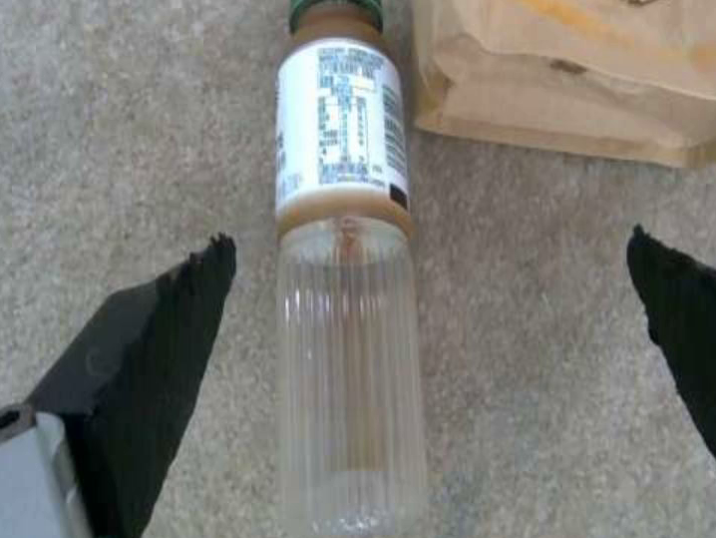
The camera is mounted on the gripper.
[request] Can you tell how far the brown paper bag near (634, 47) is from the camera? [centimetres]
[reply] approx. 16.9 centimetres
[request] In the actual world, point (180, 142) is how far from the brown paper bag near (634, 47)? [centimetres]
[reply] approx. 19.4 centimetres
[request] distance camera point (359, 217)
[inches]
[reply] approx. 6.6 inches
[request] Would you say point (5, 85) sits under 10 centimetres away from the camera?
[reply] no
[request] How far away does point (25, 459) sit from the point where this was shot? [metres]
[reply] approx. 0.068 metres
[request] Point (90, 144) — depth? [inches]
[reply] approx. 9.0 inches
